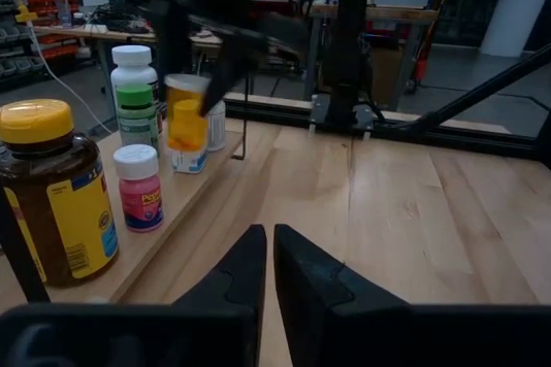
Question: Sweeping the gripper from the image's left edge toward its right edge, which object does it meet first, the yellow lid at <31, 121> or the pink medicine bottle at <134, 157>?
Answer: The yellow lid.

Question: If you rotated this photo by 180 degrees, would the pink medicine bottle at <134, 157> be the lower of the two, compared with the small white bottle at <132, 56>?
Answer: No.

Question: Is the yellow lid at <31, 121> the wrong answer to 'which is more to the left in this image, the yellow lid at <31, 121> or the pink medicine bottle at <134, 157>?'
Answer: No.

Question: To get the small white bottle at <132, 56> sharp after focusing on the yellow lid at <31, 121>, would the focus have to move closer in?
Answer: No.

